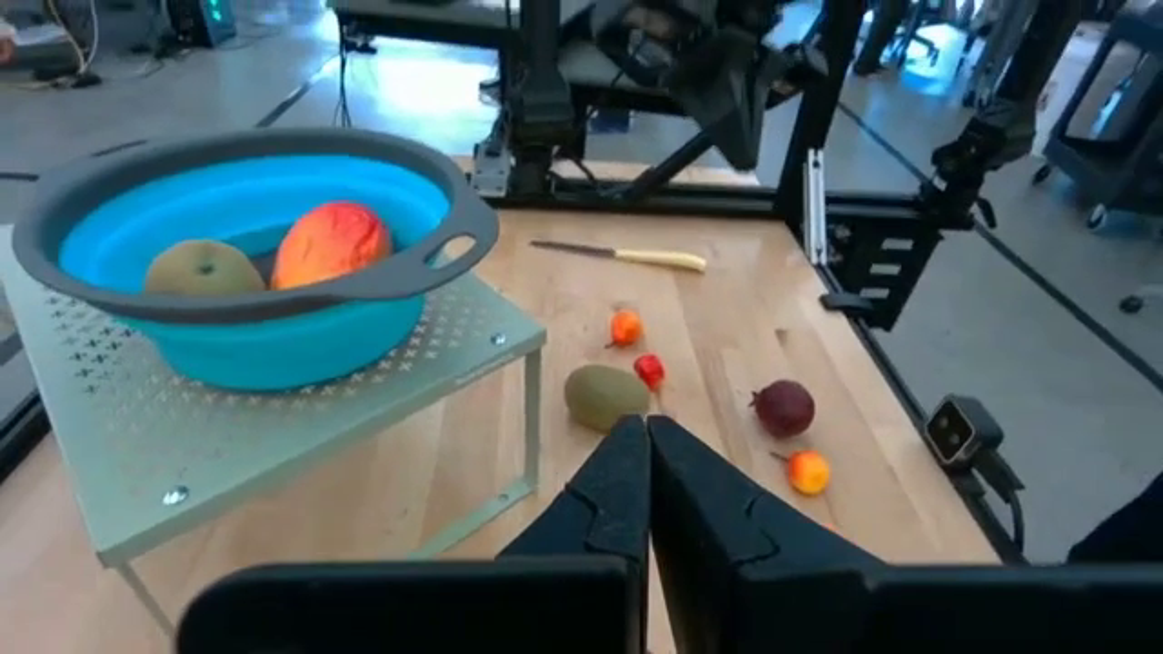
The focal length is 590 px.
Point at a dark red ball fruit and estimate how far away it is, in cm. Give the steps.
Pixel: (785, 406)
Opposite edges: (772, 383), (798, 433)
Size in the image = sqrt((798 - 772)^2 + (433 - 383)^2) = 56 px
True size: about 4.6 cm
Depth = focal length * true size / size in the image = 590 * 4.6 / 56 = 48.5 cm
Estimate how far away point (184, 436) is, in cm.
27.1
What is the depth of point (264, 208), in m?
0.37
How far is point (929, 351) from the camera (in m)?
2.14
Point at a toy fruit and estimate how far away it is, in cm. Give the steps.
Pixel: (337, 242)
Opposite edges: (276, 257), (382, 224)
Size in the image = sqrt((382 - 276)^2 + (257 - 224)^2) = 111 px
True size: about 6.0 cm
Depth = focal length * true size / size in the image = 590 * 6.0 / 111 = 31.9 cm
